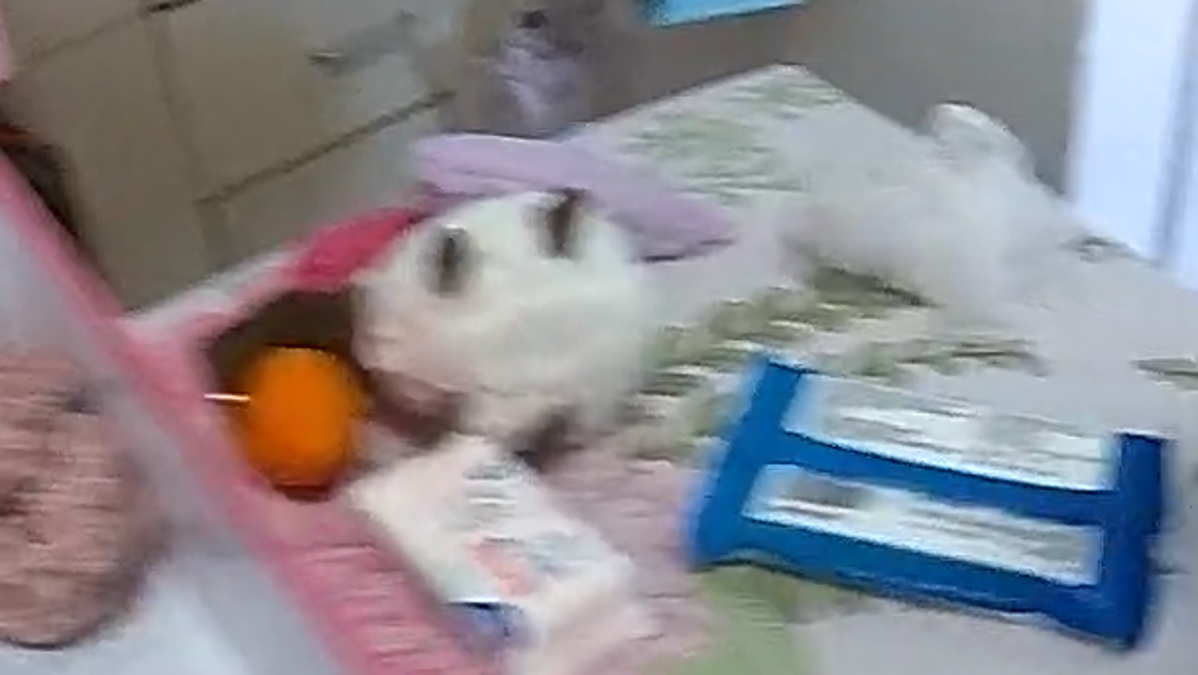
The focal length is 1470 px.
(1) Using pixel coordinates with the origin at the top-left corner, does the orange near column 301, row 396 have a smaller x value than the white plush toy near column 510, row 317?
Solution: Yes
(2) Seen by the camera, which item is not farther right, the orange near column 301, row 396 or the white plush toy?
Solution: The orange
